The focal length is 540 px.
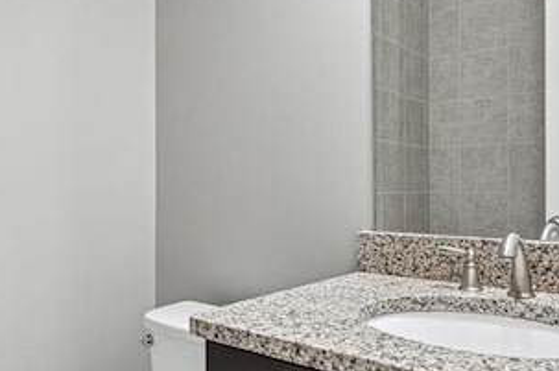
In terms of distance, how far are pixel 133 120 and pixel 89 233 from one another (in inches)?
16.0

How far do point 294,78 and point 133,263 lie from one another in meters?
0.85

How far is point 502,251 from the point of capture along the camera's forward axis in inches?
38.9

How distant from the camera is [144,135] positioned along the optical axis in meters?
1.89

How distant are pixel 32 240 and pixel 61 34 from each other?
62 centimetres

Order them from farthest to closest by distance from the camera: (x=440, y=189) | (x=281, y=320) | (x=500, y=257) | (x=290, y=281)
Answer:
(x=290, y=281) → (x=440, y=189) → (x=500, y=257) → (x=281, y=320)

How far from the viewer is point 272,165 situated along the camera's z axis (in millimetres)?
1581

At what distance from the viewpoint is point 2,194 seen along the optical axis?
152 centimetres

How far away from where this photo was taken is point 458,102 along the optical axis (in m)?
1.23

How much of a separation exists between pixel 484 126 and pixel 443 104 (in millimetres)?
115

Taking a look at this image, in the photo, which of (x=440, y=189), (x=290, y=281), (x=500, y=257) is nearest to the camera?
(x=500, y=257)

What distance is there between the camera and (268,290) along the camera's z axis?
5.24ft

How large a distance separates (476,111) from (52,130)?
1.19 m

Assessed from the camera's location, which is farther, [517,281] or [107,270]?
[107,270]

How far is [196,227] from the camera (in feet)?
5.86

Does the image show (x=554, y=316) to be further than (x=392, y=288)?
No

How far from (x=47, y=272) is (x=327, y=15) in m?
1.10

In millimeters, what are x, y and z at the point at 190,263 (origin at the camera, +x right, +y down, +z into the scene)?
(-290, 258, 1800)

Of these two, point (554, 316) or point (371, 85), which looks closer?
point (554, 316)

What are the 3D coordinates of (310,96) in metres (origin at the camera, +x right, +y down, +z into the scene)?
(0.09, -0.25, 1.50)

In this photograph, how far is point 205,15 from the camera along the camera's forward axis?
1754 mm

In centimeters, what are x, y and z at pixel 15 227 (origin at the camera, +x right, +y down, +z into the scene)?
(-74, 12, 155)

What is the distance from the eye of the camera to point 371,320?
1.00 m
